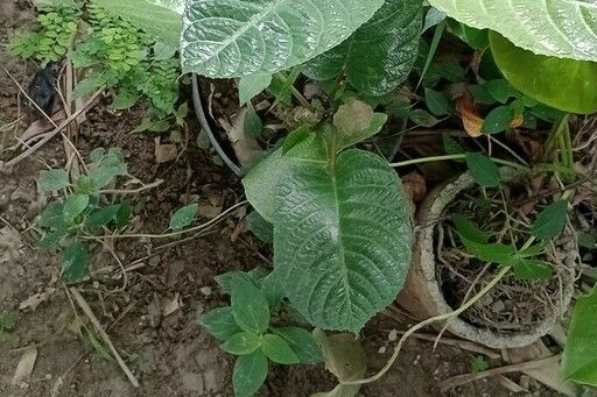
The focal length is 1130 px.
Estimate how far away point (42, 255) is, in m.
1.059
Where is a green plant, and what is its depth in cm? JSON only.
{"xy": [81, 210], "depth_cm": 100.3}
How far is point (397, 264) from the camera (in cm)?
88.8
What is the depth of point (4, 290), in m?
1.043
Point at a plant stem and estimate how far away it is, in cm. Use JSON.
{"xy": [437, 318], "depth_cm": 101.0}
